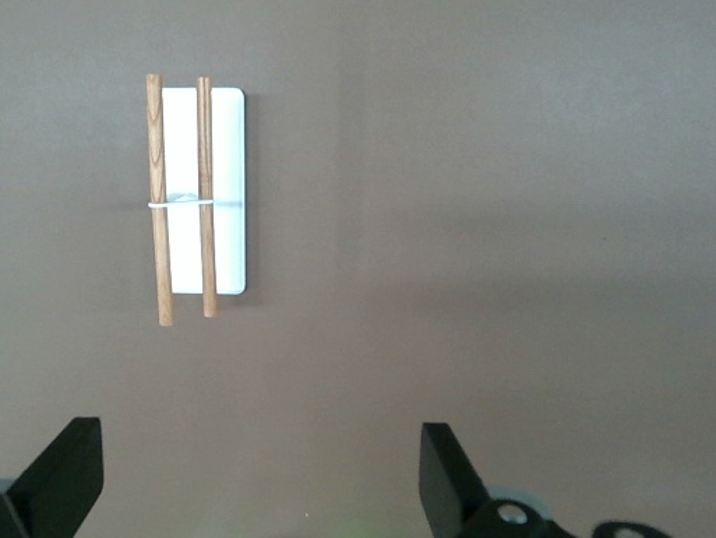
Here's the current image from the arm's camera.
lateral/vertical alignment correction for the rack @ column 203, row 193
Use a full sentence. In the plane at right angles to the fingers, the tool must move to align with the rack @ column 203, row 193 by 8.5 centimetres to the left and 8.4 centimetres up.
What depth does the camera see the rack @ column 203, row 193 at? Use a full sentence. Looking through the camera, the rack @ column 203, row 193 is about 55.1 centimetres away.
